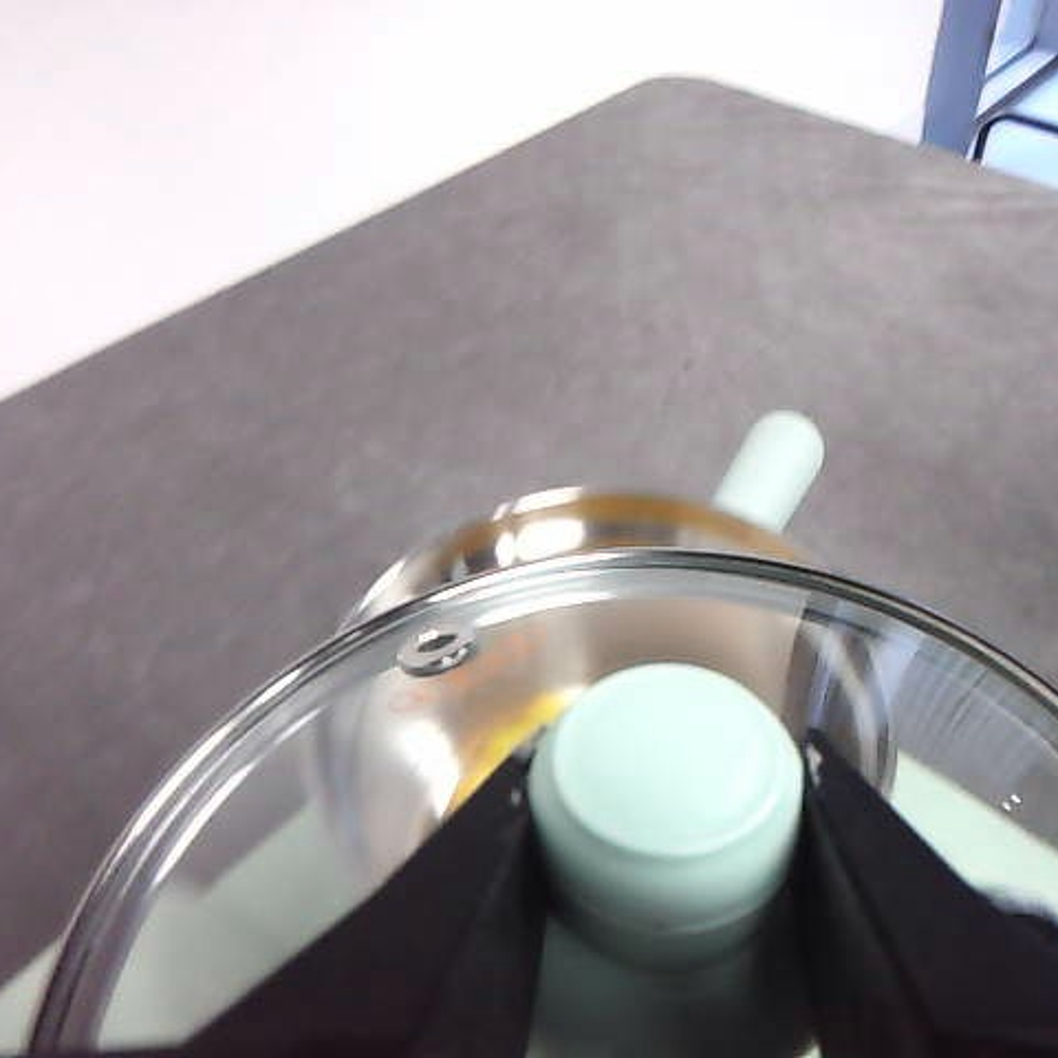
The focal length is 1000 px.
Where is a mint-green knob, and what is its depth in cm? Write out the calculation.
Location: (668, 776)
Edge pixels: (665, 664), (665, 962)
Apparent span = 962 - 664 = 298 px
Physical span: about 3.3 cm
Distance = focal length * physical span / apparent span = 1000 * 3.3 / 298 = 11.1 cm
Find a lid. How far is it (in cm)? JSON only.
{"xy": [316, 787], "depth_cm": 16.0}
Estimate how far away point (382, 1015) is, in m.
0.070
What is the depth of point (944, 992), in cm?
7.1
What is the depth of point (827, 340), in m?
0.643
